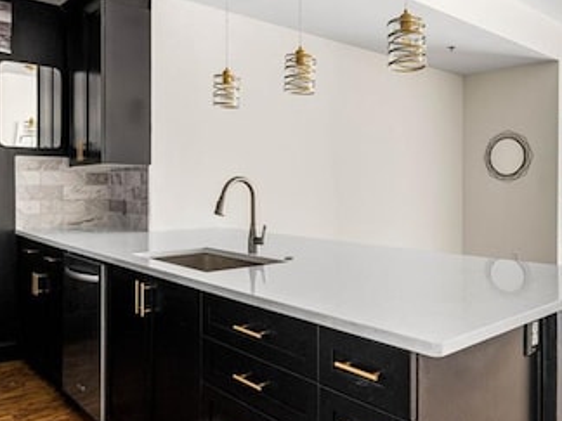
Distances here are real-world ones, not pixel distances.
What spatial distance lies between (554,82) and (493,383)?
4792mm

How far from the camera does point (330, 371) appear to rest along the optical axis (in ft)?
4.36

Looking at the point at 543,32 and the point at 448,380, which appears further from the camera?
the point at 543,32

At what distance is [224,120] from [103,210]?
1180 mm

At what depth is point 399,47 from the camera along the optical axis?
2100 mm

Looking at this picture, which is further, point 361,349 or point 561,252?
point 561,252

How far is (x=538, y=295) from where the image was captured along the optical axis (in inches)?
57.7

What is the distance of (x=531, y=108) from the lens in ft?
17.6

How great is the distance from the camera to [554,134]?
520 cm

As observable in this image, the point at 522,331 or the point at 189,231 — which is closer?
the point at 522,331

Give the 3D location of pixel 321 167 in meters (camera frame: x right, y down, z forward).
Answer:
(0.38, -0.38, 4.67)

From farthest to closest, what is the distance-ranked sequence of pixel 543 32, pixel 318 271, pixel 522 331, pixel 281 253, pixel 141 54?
pixel 543 32
pixel 141 54
pixel 281 253
pixel 318 271
pixel 522 331

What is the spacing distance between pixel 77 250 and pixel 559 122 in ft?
15.3

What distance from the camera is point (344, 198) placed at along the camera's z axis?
4.85m

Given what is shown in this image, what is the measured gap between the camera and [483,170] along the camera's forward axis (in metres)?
5.88

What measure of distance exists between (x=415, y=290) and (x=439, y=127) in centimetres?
455

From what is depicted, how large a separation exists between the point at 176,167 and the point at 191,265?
1252mm

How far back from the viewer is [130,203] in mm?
3907

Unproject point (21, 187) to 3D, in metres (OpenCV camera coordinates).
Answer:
(-1.78, -0.16, 3.88)

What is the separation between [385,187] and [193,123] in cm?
220

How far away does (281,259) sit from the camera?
91.9 inches

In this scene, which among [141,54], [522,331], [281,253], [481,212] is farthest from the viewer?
[481,212]

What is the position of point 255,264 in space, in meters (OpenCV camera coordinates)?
(-0.10, 0.24, 2.43)
